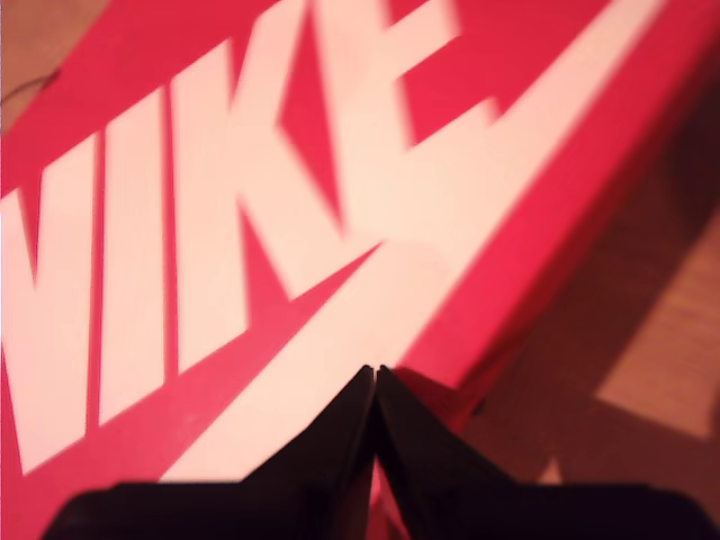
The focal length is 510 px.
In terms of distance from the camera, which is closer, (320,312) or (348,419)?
(348,419)

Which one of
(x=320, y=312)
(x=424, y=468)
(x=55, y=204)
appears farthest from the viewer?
(x=55, y=204)

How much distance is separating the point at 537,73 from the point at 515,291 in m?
0.061

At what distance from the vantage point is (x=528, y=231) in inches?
5.51

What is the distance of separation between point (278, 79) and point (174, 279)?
0.263ft

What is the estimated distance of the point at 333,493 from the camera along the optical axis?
73 millimetres

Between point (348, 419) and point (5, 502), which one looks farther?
point (5, 502)

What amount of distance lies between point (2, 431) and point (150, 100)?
0.431ft

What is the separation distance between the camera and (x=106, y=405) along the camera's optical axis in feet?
0.549

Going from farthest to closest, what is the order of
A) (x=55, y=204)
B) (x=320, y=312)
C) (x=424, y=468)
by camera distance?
(x=55, y=204) → (x=320, y=312) → (x=424, y=468)

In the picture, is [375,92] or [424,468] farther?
[375,92]

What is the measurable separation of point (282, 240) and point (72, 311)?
0.085 metres

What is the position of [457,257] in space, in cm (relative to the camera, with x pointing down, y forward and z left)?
(-0.4, 14.5, -2.6)

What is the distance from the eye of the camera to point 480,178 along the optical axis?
0.465 ft

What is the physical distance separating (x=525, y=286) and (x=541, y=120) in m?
0.045

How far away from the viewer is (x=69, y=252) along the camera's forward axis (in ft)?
0.632

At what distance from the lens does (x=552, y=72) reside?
5.56 inches

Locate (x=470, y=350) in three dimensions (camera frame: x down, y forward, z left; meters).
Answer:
(0.021, 0.133, -0.027)

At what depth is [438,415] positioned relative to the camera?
13.1 centimetres

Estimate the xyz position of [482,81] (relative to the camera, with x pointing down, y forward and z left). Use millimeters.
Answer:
(-56, 151, -34)

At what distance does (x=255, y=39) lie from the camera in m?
0.193

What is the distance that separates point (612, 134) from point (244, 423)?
0.418 feet

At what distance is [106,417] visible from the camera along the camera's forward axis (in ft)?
0.544
